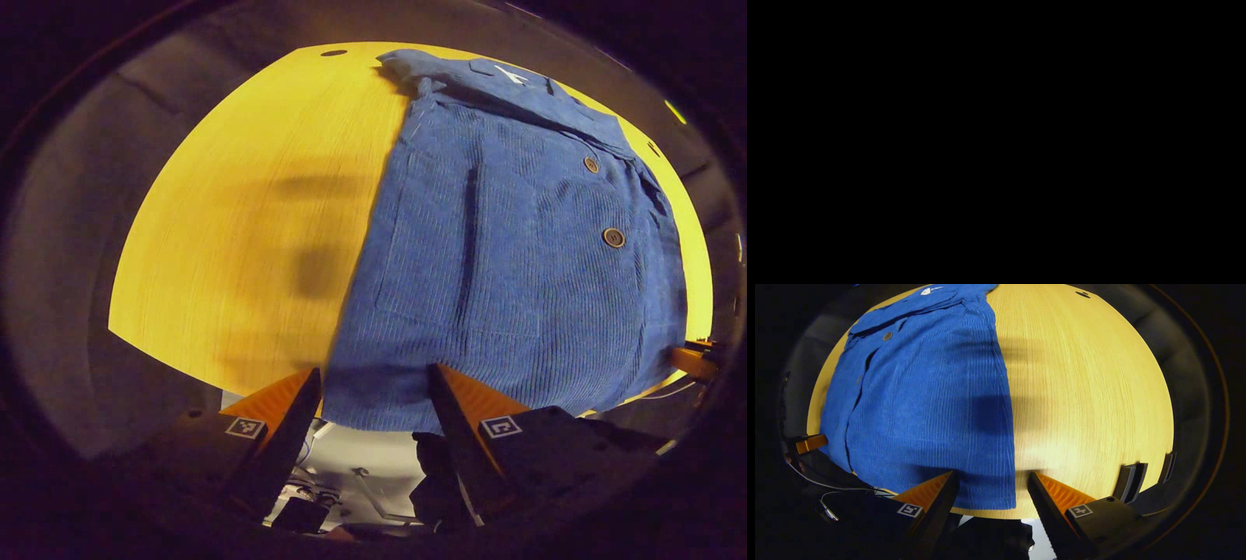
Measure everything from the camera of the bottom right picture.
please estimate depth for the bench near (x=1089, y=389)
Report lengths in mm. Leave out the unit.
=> 156
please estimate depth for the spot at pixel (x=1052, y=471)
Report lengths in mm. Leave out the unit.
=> 142
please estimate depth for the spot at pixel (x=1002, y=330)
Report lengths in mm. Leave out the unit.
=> 172
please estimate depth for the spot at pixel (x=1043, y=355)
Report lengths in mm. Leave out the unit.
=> 163
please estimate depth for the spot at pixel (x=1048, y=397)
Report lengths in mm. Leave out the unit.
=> 154
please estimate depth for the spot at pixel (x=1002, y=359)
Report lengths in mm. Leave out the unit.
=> 155
